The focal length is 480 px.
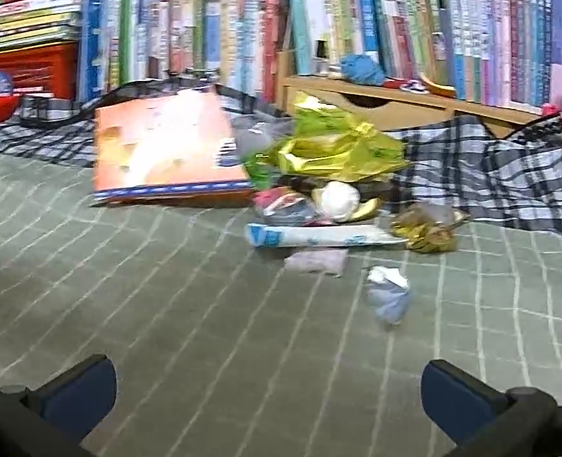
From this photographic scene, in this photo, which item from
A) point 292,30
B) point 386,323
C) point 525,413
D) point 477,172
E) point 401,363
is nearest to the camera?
point 525,413

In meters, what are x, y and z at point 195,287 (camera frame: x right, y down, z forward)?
(-0.061, 0.041, 0.336)

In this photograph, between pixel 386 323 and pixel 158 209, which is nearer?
pixel 386 323

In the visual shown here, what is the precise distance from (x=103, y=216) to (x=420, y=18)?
530 millimetres

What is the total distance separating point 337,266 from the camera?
356 millimetres

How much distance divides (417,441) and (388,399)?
32 mm

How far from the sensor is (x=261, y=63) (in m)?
0.696

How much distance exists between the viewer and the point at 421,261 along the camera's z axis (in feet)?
1.198

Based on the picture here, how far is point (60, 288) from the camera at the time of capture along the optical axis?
323mm

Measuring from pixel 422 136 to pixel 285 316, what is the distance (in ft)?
1.354

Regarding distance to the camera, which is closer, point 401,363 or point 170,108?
point 401,363

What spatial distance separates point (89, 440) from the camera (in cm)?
20.6

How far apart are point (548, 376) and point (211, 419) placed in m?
0.206

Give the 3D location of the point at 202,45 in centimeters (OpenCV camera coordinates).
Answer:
(-12.5, -29.7, 73.9)

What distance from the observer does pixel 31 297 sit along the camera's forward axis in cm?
30.8

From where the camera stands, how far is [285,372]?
0.263m

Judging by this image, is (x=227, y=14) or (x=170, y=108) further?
(x=227, y=14)

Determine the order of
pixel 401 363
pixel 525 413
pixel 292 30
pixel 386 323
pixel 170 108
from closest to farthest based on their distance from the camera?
1. pixel 525 413
2. pixel 401 363
3. pixel 386 323
4. pixel 170 108
5. pixel 292 30

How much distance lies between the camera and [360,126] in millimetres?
389

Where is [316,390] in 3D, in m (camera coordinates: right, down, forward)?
(0.020, 0.087, 0.251)

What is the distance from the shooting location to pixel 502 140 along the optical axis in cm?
61.2

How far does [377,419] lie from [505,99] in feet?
1.803

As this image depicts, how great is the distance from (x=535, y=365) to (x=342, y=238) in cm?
17.6
